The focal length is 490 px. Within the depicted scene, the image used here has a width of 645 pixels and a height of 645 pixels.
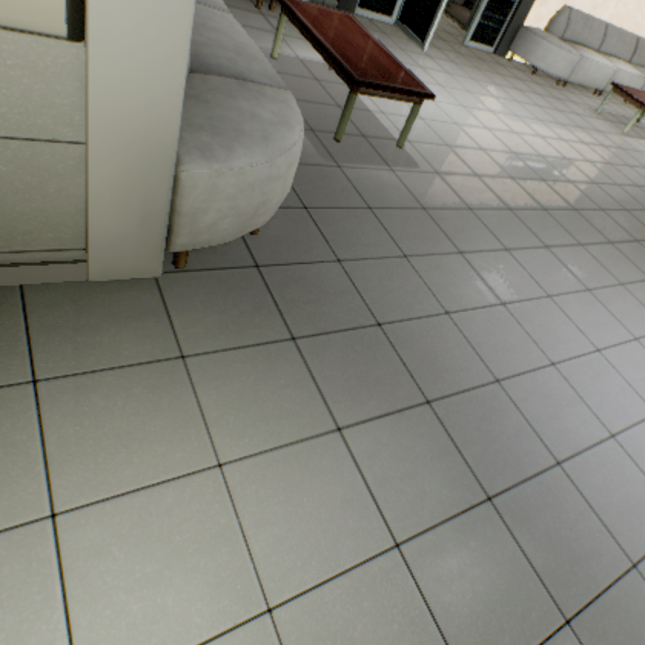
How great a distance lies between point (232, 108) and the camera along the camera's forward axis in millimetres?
2327

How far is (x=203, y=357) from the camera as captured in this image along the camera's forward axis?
2.14 meters

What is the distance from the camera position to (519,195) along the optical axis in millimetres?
4356

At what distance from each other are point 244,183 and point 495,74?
679 centimetres

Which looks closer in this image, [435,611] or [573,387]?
[435,611]

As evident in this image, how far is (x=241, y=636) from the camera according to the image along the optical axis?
1.52 m

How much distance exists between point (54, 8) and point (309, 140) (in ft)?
8.17

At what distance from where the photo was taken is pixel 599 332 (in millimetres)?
3195

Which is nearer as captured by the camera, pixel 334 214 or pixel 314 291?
pixel 314 291

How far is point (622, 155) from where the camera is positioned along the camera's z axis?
6553 mm

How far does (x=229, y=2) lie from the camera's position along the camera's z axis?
5.39 m

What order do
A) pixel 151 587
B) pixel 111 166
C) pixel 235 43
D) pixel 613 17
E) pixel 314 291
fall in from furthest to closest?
1. pixel 613 17
2. pixel 235 43
3. pixel 314 291
4. pixel 111 166
5. pixel 151 587

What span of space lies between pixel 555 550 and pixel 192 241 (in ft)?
6.71

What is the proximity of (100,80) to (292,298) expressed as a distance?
4.07 feet

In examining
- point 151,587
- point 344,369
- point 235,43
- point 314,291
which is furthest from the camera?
point 235,43

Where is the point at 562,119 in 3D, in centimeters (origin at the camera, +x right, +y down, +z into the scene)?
(360, -305, 683)

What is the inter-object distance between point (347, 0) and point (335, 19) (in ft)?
9.45

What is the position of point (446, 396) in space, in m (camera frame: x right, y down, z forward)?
(0.62, 0.36, 2.38)

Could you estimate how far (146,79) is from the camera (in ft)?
5.52

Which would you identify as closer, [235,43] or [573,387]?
[573,387]

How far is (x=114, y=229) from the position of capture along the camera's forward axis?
2087 mm

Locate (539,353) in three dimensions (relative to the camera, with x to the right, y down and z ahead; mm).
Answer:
(1317, 186, 2833)

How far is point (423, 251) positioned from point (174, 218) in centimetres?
167
